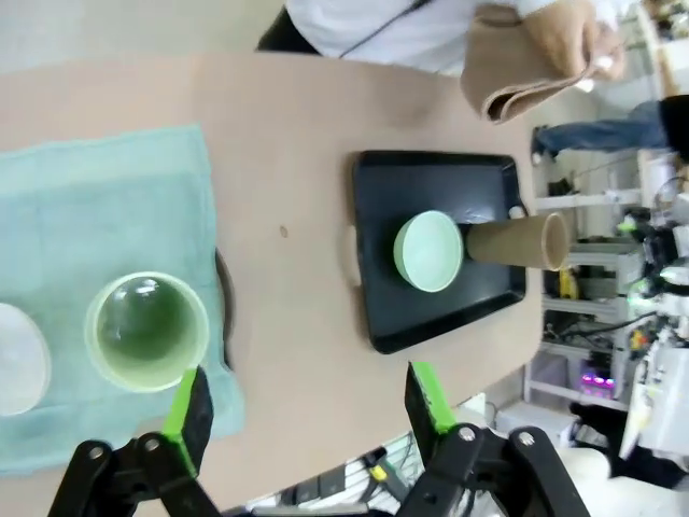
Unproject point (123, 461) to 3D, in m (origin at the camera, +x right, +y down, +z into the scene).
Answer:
(-0.059, 0.054, 0.088)

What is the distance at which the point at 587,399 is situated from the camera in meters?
2.039

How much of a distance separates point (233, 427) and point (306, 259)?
0.237 m

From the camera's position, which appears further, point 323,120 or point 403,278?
point 403,278

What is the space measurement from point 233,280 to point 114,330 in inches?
5.97

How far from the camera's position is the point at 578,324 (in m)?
2.090

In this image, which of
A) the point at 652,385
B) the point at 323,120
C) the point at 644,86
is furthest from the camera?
the point at 644,86

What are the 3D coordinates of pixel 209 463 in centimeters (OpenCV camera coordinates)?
(-16.3, 25.3, 44.1)

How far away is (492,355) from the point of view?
722 millimetres

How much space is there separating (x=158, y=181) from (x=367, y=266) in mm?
301

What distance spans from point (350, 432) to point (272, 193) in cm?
36.2

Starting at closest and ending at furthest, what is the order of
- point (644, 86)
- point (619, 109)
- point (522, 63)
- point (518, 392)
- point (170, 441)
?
point (170, 441) < point (522, 63) < point (518, 392) < point (644, 86) < point (619, 109)

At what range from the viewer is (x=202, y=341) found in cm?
27.9

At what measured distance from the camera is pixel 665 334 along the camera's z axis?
1.732m

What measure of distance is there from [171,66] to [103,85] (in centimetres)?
8.7

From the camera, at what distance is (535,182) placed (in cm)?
226.3

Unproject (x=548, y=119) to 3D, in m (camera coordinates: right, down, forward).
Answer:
(1.546, -1.077, 2.420)

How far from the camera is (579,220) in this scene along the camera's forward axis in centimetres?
267.9

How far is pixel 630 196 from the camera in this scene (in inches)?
66.10

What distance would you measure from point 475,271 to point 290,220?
1.199ft

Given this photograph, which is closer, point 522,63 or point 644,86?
point 522,63

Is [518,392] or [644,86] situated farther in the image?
[644,86]

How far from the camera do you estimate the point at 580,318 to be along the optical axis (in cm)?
210.7
